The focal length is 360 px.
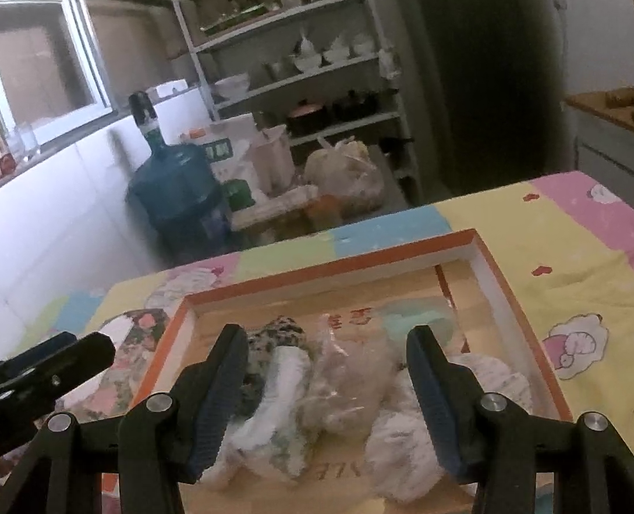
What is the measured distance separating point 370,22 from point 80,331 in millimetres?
1963

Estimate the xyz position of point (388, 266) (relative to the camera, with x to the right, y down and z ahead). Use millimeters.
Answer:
(63, 9, 318)

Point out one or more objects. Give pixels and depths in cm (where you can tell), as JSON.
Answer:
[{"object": "box", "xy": [500, 300], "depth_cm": 24.1}, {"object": "clear plastic bag", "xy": [354, 371]}]

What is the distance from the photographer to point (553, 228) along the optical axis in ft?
1.000

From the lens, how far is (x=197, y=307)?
362 millimetres

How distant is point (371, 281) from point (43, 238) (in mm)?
737

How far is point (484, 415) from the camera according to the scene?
0.070 meters

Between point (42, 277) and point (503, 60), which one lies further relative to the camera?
point (503, 60)

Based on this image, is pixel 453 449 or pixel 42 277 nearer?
pixel 453 449

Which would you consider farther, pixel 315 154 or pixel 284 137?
pixel 284 137

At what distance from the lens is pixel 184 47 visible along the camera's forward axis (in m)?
1.738

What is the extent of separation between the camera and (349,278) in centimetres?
32.8

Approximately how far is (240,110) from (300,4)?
71.5 cm

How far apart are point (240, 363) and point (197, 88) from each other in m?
1.932

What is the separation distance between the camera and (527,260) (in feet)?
0.933

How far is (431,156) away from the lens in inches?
80.51

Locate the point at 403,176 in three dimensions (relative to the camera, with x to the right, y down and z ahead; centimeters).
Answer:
(48.8, -45.6, 196.6)

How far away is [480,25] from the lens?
4.330 ft
